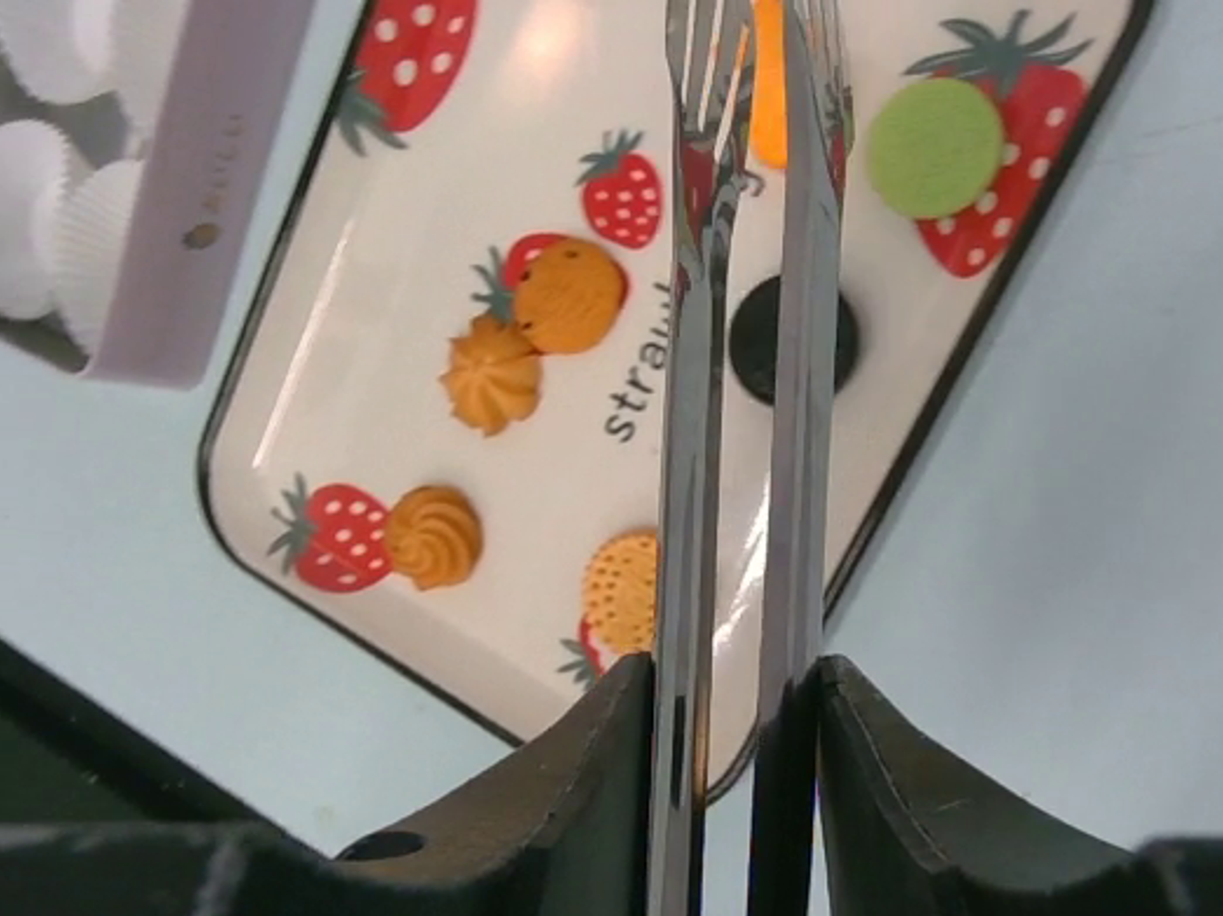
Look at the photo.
In this photo, which way must the orange swirl cookie at pixel 436,539 travel vertically to reach the black cookie at pixel 755,322: up or down?
Answer: Up.
Is the orange swirl cookie at pixel 436,539 too wide for fingers limited to a 2 centimetres opening?
Answer: Yes.
Taking the orange swirl cookie at pixel 436,539 as the fixed target, in which direction, right or left, must the black cookie at pixel 755,322 travel within the frame?
Answer: Left.
